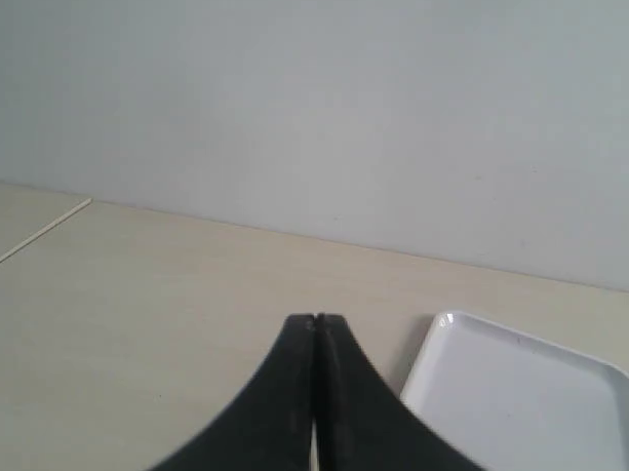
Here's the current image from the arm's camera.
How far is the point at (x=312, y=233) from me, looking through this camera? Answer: About 69.6 cm.
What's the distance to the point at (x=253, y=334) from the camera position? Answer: The point at (x=253, y=334) sits about 48.9 cm away.
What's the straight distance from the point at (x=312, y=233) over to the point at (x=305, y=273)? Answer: Around 10.1 cm, point to point.
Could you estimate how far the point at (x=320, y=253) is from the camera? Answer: The point at (x=320, y=253) sits about 66.2 cm away.
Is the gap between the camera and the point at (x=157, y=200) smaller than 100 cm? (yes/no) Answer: yes
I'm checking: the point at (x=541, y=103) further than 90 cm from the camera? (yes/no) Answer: no
